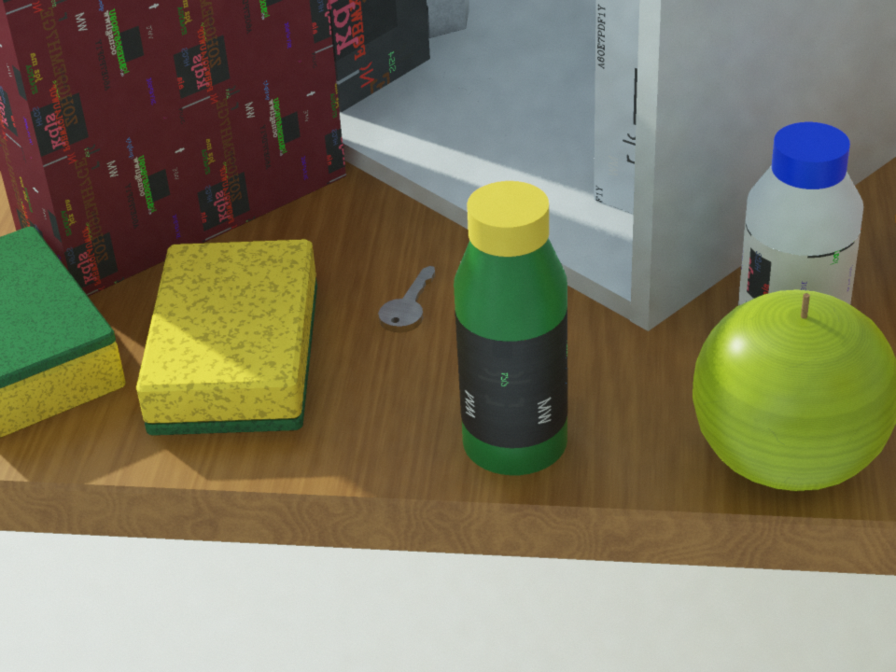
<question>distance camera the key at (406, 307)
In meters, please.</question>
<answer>0.734 m</answer>
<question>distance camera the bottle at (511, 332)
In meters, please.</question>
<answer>0.605 m</answer>
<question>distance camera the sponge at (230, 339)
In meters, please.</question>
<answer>0.685 m</answer>
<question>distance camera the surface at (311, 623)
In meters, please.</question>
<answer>1.658 m</answer>
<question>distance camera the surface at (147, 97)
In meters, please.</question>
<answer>0.724 m</answer>
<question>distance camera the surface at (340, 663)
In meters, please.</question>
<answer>1.616 m</answer>
